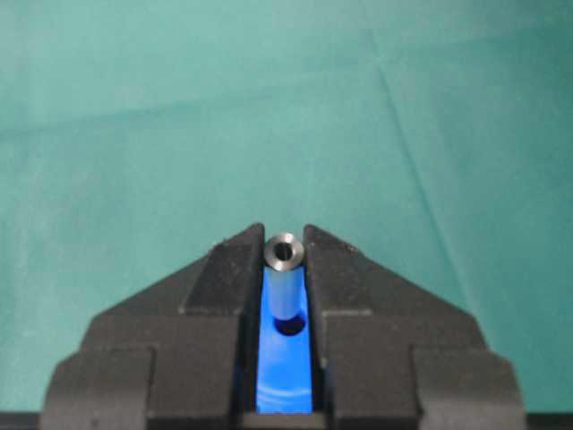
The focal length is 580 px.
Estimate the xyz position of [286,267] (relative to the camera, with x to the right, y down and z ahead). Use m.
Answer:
(0.001, 0.011, 0.139)

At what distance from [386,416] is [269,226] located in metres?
0.227

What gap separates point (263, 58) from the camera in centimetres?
35.8

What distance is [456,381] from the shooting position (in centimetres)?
7.9

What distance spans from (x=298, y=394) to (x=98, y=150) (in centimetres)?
19.1

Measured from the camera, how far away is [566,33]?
354 millimetres

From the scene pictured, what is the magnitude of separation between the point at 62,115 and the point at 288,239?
25.2 cm

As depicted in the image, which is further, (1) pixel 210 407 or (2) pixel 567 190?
(2) pixel 567 190

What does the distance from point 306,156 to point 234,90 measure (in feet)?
0.211

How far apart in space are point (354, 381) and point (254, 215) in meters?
0.227

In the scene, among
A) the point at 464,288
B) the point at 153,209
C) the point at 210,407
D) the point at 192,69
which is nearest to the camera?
the point at 210,407

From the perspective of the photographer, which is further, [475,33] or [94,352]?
[475,33]

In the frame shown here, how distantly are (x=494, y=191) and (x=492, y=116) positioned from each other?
0.161 ft

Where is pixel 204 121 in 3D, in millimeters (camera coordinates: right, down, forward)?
(-45, -59, 337)

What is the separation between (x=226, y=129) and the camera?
0.333m

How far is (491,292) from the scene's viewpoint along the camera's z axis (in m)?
0.279

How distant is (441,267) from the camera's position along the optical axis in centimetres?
28.7

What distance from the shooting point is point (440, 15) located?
1.204ft

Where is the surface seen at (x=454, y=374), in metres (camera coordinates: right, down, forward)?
(0.023, 0.021, 0.079)

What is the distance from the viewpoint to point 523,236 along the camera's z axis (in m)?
0.292

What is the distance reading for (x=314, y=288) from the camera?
0.377 ft

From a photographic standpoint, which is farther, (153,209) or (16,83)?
(16,83)

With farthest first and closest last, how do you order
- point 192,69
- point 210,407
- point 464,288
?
1. point 192,69
2. point 464,288
3. point 210,407
